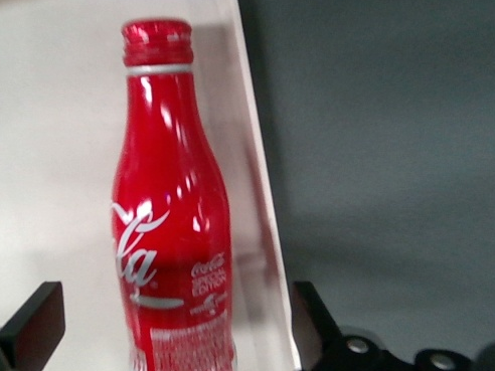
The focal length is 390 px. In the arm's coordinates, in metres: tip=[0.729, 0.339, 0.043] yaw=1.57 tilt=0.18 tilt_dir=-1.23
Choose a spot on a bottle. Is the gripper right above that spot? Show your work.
Bottle: at (171, 236)
Where the gripper would land: (176, 282)
Offset right in the image ≈ -0.002 m
Offset up in the image ≈ 0.019 m
Image right, in the arm's axes = (cos(yaw), sin(yaw)) = (cos(1.57), sin(1.57)) = (0.001, 1.000)
Image up, in the arm's axes = (-sin(yaw), cos(yaw)) = (-1.000, 0.001)
Move = offset right × image right + offset up × image up = -0.002 × (0.001, 1.000) + 0.019 × (-1.000, 0.001) = (-0.019, -0.002) m
Goal = tip + move = (0.729, 0.339) + (-0.019, -0.002) = (0.710, 0.337) m
Distance to move = √((-0.019)² + (-0.002)²) = 0.019 m
Lined up (within 0.02 m)? 0.019 < 0.02, so yes
